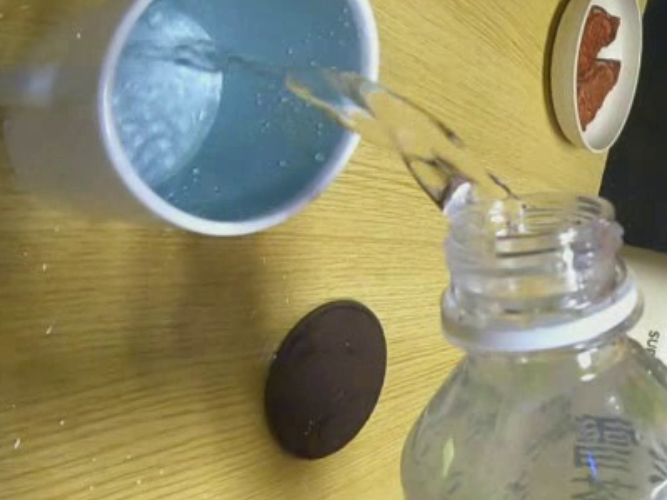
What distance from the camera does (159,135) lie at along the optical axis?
0.649 feet

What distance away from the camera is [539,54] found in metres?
0.45

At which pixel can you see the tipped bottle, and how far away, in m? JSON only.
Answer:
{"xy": [561, 455], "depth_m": 0.069}

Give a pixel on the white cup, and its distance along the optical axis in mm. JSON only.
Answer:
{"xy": [215, 95], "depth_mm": 205}

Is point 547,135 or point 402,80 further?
point 547,135

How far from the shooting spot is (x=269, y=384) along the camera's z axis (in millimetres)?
286

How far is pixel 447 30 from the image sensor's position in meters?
0.35

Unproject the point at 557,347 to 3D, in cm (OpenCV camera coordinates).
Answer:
(3.0, 1.5, 6.8)

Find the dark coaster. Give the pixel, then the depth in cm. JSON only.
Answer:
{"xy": [327, 380], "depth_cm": 32.3}

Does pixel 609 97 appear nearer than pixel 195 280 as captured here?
No

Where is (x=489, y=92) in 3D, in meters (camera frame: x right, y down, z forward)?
(0.111, -0.145, 0.408)

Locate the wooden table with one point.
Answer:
(9,422)

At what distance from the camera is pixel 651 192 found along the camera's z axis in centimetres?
57.3

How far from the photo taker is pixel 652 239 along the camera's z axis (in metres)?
0.56

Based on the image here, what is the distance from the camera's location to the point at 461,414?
8.2 cm

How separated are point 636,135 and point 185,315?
59.2cm

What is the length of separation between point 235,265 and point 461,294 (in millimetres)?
197

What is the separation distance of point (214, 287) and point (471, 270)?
194mm

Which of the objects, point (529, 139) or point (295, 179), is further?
point (529, 139)

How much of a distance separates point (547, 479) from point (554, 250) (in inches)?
1.51

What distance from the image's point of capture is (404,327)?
0.39 m
